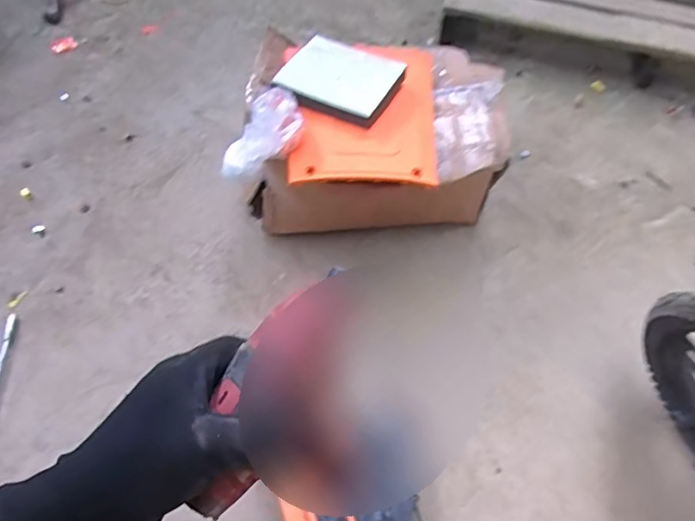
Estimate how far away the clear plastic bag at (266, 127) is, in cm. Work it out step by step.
Endpoints: (281, 89), (231, 178)
Real size: about 15.8 cm
Size in the image = sqrt((281 - 231)^2 + (178 - 89)^2) = 102 px
Focal length: about 530 px
Depth = focal length * real size / size in the image = 530 * 15.8 / 102 = 82.1 cm
